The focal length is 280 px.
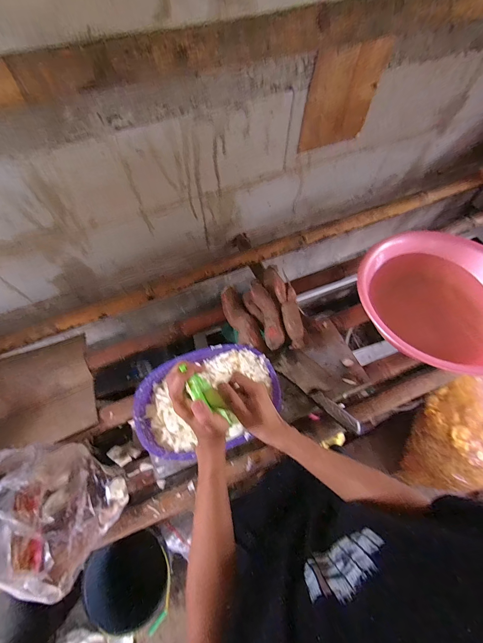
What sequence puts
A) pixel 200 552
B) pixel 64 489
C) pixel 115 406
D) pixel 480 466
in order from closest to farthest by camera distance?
1. pixel 200 552
2. pixel 64 489
3. pixel 115 406
4. pixel 480 466

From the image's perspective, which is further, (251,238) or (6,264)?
(251,238)

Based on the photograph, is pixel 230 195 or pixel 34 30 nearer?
pixel 34 30

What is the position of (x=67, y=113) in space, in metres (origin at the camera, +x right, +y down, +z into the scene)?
(-0.314, -0.375, 0.500)

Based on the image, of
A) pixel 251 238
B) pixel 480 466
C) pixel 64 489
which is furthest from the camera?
pixel 480 466

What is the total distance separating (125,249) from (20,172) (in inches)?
11.51

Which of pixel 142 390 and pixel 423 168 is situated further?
pixel 423 168

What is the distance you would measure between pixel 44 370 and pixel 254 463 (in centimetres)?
58.6

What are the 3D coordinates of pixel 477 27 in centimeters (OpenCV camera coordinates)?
(54.3, -67.9, 63.9)

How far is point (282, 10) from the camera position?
455mm

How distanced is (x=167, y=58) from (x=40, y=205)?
39.9 centimetres

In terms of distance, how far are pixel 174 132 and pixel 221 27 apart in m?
0.20

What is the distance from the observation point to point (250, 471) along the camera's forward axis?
1.945 ft

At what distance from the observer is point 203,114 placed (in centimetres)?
58.9

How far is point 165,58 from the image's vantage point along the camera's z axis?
448 millimetres

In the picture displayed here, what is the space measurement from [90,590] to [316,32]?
179.1 cm

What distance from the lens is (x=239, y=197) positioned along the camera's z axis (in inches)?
32.14

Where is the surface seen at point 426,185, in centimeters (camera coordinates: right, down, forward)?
(75.7, -55.8, 113.2)

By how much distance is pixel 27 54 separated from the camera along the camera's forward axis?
0.38 m

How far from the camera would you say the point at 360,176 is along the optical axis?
0.97 metres

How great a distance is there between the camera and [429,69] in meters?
0.71

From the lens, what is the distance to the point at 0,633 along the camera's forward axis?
39.74 inches

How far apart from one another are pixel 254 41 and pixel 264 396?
0.60 m
